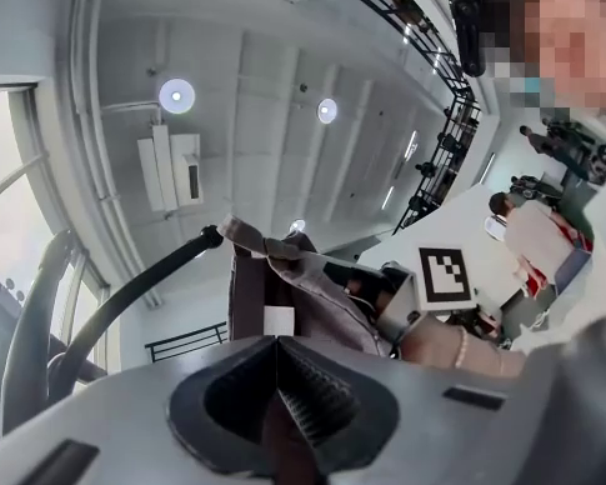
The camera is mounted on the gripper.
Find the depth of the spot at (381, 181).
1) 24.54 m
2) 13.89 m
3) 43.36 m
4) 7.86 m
4) 7.86 m
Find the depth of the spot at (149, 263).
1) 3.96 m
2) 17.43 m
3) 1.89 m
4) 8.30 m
1) 3.96 m
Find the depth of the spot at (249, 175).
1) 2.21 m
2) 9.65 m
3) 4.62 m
3) 4.62 m
